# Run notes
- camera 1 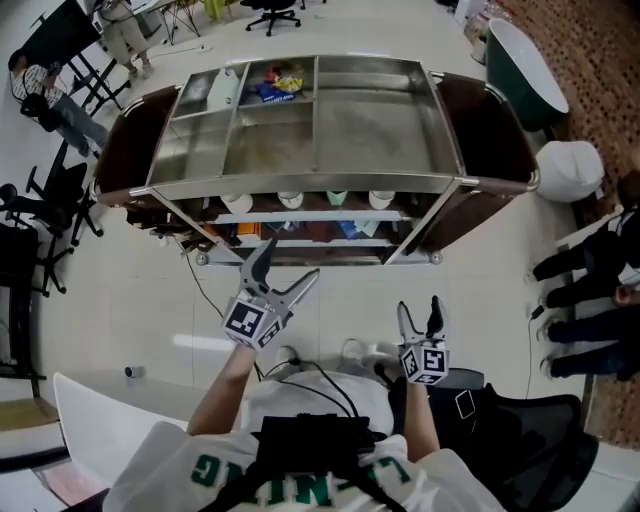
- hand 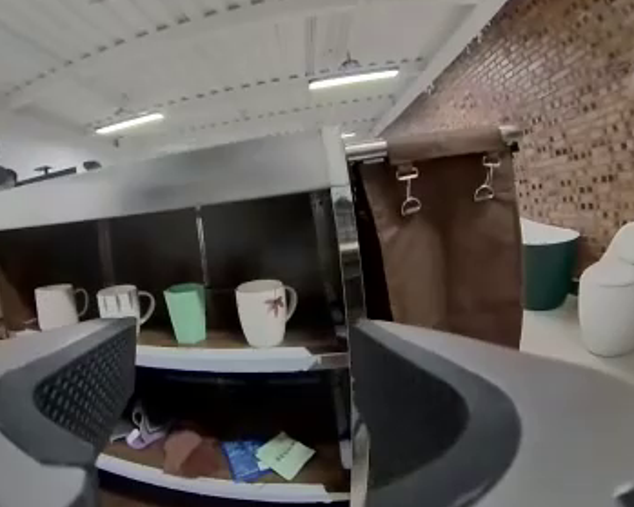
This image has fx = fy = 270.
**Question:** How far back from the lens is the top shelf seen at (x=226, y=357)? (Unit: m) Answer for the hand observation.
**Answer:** 0.41 meters

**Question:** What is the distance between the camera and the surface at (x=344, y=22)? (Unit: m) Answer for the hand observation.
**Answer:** 2.47 meters

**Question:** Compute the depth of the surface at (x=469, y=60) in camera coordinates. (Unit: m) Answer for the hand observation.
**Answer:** 2.71 meters

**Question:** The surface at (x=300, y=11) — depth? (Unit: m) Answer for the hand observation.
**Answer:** 1.95 meters

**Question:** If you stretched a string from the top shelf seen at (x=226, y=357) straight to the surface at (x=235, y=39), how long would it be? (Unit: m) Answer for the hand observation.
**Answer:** 3.24 meters

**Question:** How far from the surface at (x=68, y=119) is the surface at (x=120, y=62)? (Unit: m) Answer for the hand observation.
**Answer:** 2.09 meters

